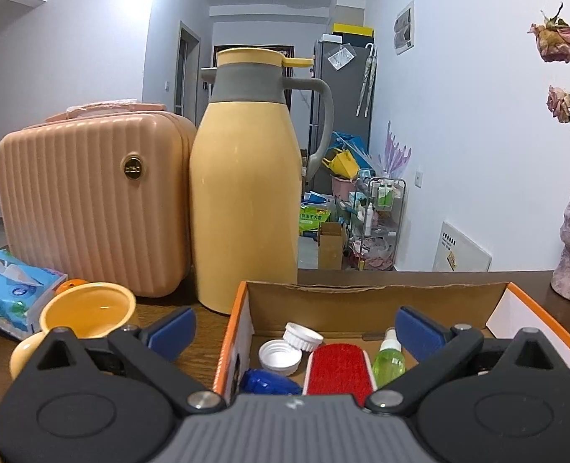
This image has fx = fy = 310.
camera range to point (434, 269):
142 centimeters.
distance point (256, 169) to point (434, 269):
136 centimeters.
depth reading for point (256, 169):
33 centimeters.
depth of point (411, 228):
181 centimeters.
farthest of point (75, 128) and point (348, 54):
Point (348, 54).
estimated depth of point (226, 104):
32 centimeters.
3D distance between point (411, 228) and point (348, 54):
180 centimeters.
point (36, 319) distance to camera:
26 centimeters.
